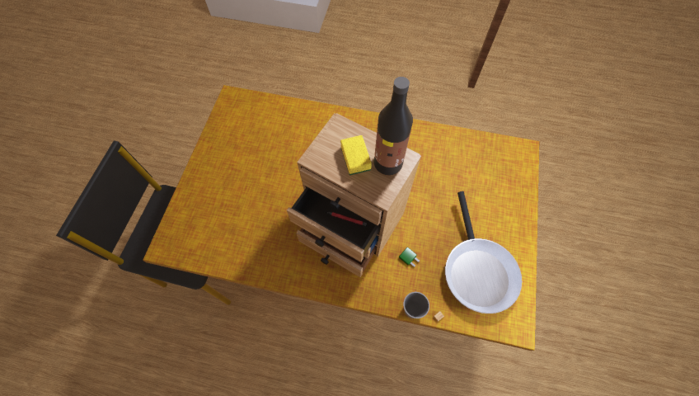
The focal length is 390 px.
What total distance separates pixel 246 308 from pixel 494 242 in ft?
4.60

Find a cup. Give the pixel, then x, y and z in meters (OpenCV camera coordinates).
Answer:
[416, 305], at (0.213, 0.341, 1.247)

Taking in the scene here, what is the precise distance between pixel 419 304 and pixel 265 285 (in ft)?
1.65

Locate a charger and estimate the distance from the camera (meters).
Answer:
[408, 256], 1.303 meters

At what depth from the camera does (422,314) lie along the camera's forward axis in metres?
1.19

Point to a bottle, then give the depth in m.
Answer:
(393, 130), 0.839 m

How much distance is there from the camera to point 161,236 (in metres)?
1.35

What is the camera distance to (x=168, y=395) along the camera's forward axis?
195.1 centimetres

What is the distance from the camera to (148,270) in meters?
1.75

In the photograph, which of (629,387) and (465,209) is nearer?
(465,209)

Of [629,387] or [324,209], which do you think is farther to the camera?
[629,387]

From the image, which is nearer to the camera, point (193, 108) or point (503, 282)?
point (503, 282)

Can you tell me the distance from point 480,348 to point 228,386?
1.29 meters

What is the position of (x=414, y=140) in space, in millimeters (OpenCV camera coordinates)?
(250, -221, 1517)

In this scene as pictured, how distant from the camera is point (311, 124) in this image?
1.55 metres

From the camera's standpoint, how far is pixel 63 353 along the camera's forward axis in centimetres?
203.6

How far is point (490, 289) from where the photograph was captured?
49.88 inches

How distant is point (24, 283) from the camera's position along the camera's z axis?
2193 mm

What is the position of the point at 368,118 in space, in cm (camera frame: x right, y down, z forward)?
(7.4, -31.6, 156.3)

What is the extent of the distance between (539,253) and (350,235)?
61.74 inches

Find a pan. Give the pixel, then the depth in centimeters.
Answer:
(482, 271), 129.2 centimeters
